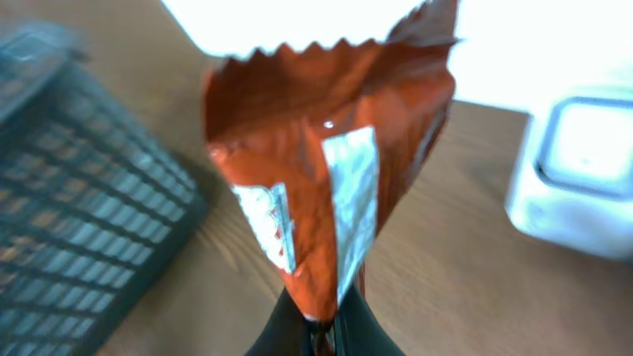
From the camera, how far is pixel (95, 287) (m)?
Roughly 0.383 m.
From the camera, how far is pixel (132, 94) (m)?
Roughly 0.715 m.
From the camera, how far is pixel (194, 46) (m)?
Roughly 0.780 m.
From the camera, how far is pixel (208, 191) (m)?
Roughly 0.502 m.
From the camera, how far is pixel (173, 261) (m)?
Roughly 0.456 m.
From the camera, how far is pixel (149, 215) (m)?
Roughly 0.400 m.
